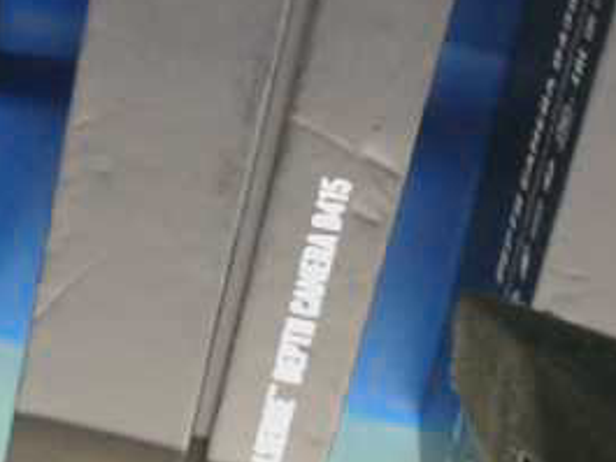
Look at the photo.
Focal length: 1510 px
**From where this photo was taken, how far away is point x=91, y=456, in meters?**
0.26 m

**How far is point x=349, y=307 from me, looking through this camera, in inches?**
10 in

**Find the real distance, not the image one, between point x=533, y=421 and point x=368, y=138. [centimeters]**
11 cm

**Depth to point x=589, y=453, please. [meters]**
0.11 m

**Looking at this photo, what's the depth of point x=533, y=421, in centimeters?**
13 cm

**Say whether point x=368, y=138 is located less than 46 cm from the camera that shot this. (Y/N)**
Y

